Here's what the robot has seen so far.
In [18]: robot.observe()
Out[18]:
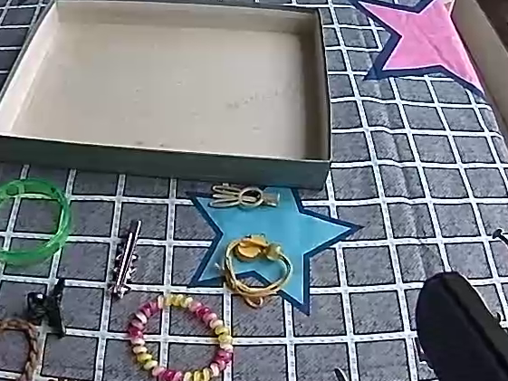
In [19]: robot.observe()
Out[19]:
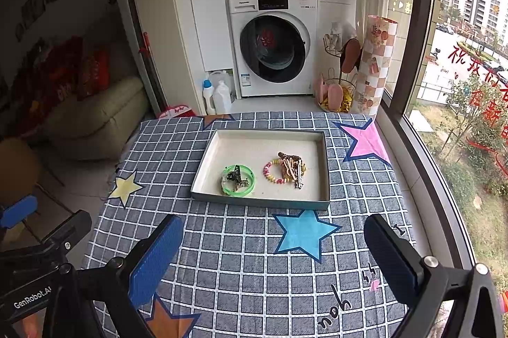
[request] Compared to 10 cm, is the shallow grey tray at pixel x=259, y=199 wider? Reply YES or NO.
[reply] YES
